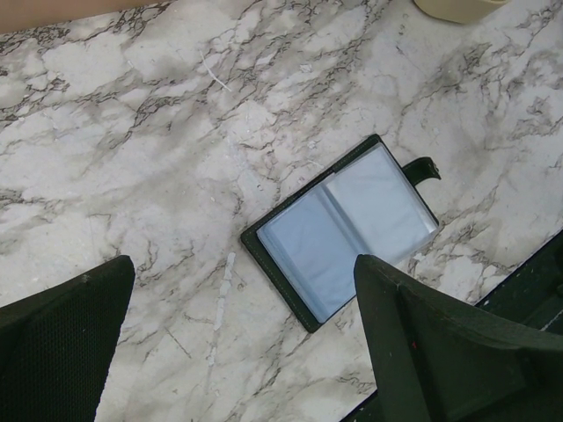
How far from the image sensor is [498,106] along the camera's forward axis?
1.317 feet

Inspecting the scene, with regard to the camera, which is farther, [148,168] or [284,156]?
[284,156]

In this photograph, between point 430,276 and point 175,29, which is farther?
point 430,276

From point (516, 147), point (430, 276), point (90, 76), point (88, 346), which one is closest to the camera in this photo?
point (88, 346)

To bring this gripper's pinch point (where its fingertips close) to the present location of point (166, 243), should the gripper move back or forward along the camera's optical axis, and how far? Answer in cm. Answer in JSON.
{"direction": "forward", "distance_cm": 14.5}

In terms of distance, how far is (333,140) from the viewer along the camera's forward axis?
34.2cm

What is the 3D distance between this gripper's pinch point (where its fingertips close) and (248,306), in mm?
171

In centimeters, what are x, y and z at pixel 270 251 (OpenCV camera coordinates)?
(-0.9, 3.2, 30.7)

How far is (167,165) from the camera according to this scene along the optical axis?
0.976ft

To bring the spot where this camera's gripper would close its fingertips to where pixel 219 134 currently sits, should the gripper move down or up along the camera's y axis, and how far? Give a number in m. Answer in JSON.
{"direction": "up", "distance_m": 0.083}

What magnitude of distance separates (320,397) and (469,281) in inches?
7.17

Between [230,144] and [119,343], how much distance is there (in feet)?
0.582

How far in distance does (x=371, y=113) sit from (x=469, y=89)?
0.381 ft

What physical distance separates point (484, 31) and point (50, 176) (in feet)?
1.415

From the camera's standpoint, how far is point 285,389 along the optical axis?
0.315 m

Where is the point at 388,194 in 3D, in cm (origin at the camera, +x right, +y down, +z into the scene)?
(9.1, -1.4, 33.2)

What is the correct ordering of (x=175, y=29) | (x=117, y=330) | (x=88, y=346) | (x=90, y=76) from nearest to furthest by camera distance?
(x=88, y=346), (x=117, y=330), (x=90, y=76), (x=175, y=29)

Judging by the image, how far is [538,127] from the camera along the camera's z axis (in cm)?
41.6

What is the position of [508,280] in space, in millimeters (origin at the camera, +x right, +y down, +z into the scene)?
(229, 70, 394)

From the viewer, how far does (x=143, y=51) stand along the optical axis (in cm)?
29.8

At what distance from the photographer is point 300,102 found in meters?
0.335

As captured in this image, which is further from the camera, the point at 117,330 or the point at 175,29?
the point at 175,29

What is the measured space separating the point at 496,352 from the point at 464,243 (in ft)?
1.133

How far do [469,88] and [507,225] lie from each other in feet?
0.471

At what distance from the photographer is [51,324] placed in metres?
0.086

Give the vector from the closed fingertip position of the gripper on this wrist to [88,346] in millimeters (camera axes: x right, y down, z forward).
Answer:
(-41, 19, -43)

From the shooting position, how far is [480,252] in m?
0.383
